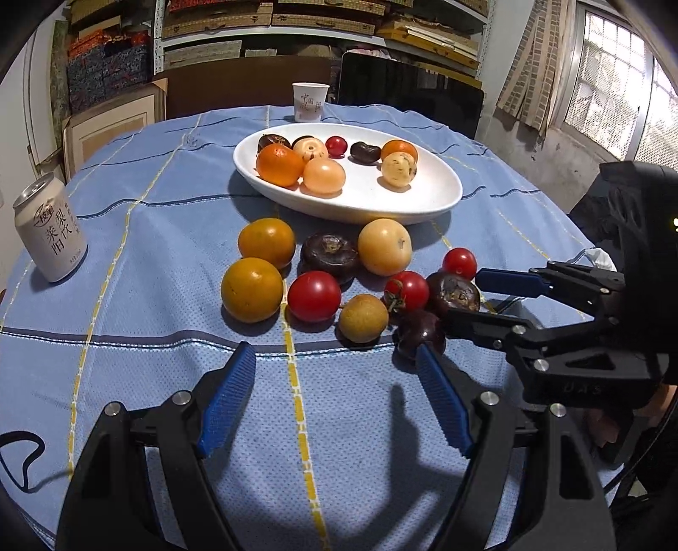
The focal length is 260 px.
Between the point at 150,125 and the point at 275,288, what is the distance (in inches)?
24.27

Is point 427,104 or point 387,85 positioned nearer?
point 387,85

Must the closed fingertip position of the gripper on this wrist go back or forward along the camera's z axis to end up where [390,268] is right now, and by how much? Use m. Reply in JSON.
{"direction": "forward", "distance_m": 0.044}

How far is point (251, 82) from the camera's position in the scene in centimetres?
94.0

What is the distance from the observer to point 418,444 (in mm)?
113

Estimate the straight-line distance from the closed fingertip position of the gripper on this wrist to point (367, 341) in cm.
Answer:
2.5

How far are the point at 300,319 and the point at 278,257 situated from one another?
0.042 meters

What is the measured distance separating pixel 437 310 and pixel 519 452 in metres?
0.115

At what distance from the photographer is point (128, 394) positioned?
10.4 centimetres

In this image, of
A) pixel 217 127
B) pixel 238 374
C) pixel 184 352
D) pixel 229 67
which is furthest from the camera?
pixel 229 67

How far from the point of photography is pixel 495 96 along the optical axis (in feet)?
3.777

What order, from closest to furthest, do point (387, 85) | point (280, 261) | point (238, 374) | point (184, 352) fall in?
point (238, 374)
point (184, 352)
point (280, 261)
point (387, 85)

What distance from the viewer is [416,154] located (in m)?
0.288

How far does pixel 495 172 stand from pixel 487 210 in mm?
204

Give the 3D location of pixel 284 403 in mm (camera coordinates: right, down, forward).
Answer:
(-26, 64, 122)

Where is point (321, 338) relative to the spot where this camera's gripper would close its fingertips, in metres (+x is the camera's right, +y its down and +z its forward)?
(-0.008, 0.000, 0.022)

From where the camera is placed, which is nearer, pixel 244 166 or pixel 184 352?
pixel 184 352

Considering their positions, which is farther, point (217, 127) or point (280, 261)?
point (217, 127)

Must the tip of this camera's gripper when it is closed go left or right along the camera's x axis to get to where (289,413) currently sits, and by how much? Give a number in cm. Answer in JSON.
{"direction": "left", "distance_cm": 2.3}

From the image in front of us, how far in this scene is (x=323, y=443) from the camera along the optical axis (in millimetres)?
111

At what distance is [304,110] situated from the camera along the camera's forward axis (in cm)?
42.6

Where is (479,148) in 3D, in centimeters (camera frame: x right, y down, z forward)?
(34.3, -31.3, 49.5)

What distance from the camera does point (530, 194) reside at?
1.202ft

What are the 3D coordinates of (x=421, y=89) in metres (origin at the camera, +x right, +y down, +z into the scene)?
(0.480, -1.056, 1.105)

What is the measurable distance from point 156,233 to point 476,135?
1.985m

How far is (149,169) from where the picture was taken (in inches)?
10.80

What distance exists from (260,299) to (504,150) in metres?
1.835
